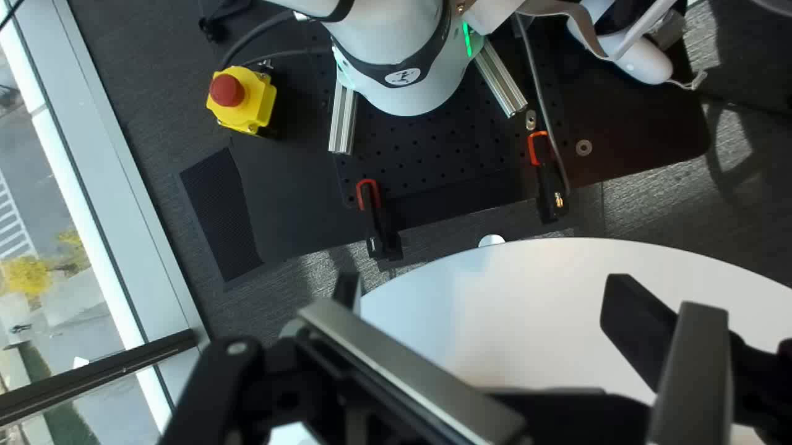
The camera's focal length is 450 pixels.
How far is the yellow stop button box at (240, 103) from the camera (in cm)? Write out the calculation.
Physical size ≈ 8.4 cm
Edge pixels: (235, 130), (249, 69)
Size in pixels = √((249 − 235)² + (130 − 69)²) = 63 px
Depth = focal length × physical size ÷ size in pixels = 450 × 8.4 ÷ 63 = 60.0 cm
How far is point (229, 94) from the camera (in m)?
0.592
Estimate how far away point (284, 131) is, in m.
0.650
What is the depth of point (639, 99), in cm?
55.1
